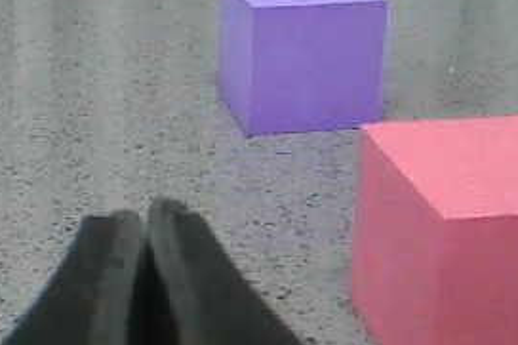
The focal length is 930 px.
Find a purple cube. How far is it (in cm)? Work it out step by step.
Location: (301, 33)
Edge pixels: (219, 52), (383, 52)
Apparent size = 383 - 219 = 164 px
Physical size ≈ 7.7 cm
Depth = focal length · physical size / apparent size = 930 · 7.7 / 164 = 43.7 cm
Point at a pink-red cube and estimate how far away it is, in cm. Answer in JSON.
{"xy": [509, 262], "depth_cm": 22.8}
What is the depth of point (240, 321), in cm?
9.0
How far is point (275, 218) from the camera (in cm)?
34.3
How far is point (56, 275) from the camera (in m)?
0.100
